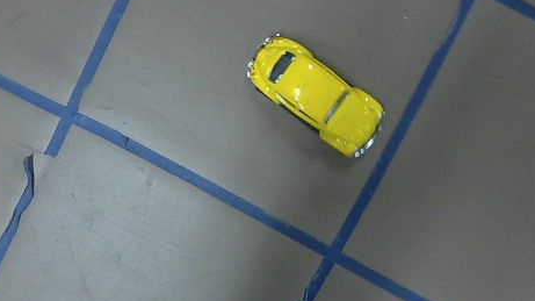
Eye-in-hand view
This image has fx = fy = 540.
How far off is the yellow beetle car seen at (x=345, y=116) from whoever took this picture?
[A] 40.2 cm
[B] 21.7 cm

[A] 40.2 cm

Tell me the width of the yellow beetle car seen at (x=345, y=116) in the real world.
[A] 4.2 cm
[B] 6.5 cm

[A] 4.2 cm

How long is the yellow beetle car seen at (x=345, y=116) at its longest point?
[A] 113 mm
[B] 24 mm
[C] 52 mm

[A] 113 mm

